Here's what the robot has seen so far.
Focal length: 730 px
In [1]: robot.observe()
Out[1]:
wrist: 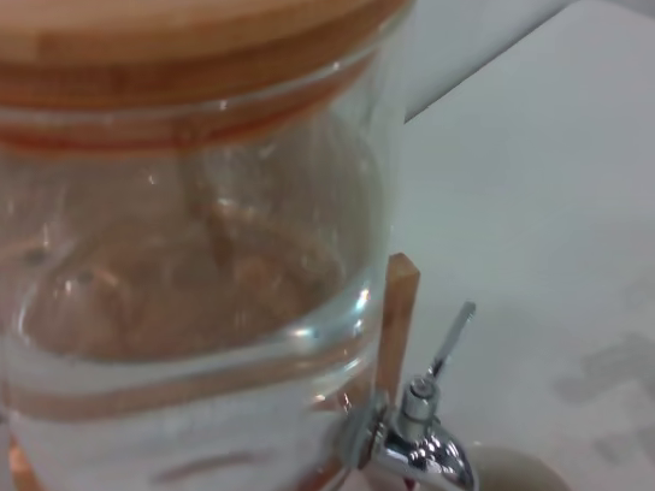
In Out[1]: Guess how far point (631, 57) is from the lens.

0.726 meters

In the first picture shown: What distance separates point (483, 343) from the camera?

0.472 meters

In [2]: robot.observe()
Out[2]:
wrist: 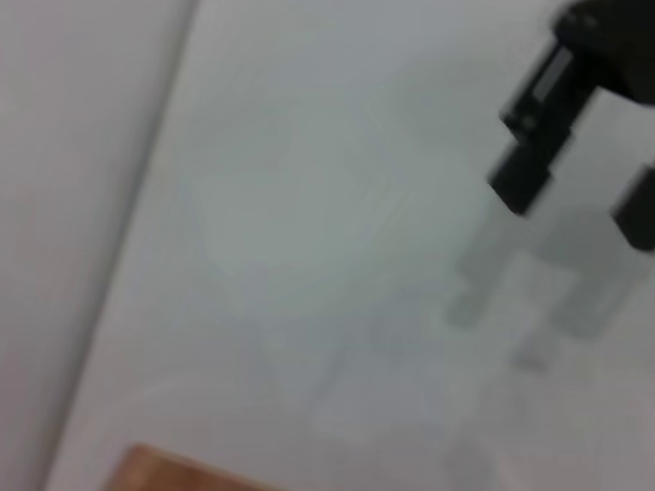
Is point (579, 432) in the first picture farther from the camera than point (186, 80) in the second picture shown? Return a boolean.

false

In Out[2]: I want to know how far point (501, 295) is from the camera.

0.369 meters

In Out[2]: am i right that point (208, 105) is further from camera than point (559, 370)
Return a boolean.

true

